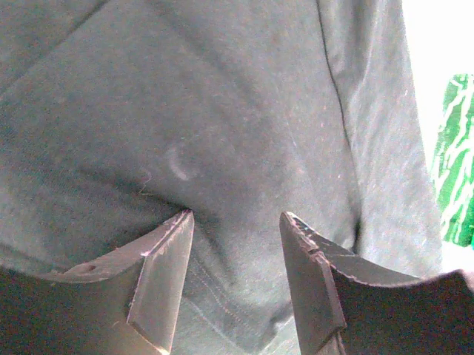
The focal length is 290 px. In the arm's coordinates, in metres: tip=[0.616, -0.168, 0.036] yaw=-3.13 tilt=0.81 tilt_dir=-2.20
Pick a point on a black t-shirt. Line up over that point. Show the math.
Black t-shirt: pixel (221, 112)
Where the gripper would land: (224, 211)
Error right in the picture ≈ 0.000 m
Error up in the picture ≈ 0.052 m
Picture right, in the arm's axes = (cos(yaw), sin(yaw)) = (cos(-3.13), sin(-3.13)) = (-1.000, -0.012)
Picture up, in the arm's axes = (-sin(yaw), cos(yaw)) = (0.012, -1.000)
Move = error right · picture right + error up · picture up = 0.000 · (-1.000, -0.012) + 0.052 · (0.012, -1.000) = (0.001, -0.052) m
Goal = tip + move = (0.616, -0.168) + (0.001, -0.052) = (0.617, -0.220) m
Distance to move = √(0.001² + (-0.052)²) = 0.052 m
Lined up already (within 0.02 m)? 0.052 ≥ 0.02, so no
